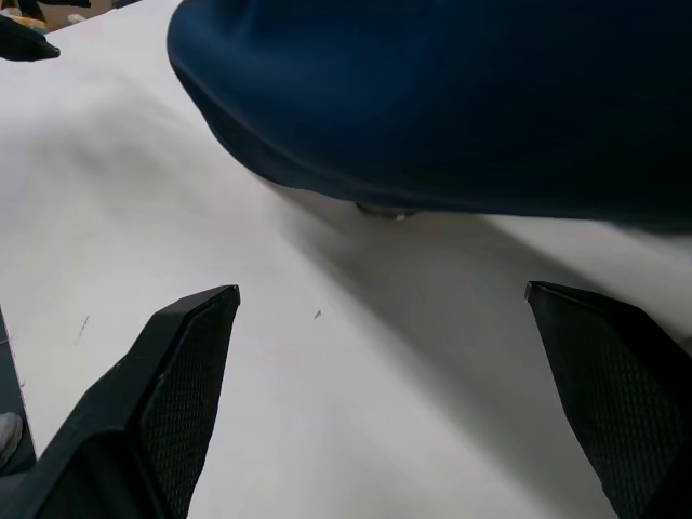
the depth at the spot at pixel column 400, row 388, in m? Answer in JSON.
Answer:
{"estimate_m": 0.214}
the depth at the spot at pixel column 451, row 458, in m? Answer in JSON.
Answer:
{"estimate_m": 0.183}
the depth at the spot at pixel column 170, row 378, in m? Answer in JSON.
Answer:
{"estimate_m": 0.065}
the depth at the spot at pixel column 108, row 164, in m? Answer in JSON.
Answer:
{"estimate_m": 0.374}
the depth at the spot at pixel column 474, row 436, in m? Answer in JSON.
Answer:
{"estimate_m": 0.187}
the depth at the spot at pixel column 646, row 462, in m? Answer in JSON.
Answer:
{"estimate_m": 0.064}
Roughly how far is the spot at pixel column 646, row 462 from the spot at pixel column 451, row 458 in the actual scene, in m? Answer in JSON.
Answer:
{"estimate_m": 0.131}
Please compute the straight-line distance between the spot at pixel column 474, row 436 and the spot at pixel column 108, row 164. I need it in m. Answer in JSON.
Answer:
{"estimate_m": 0.362}
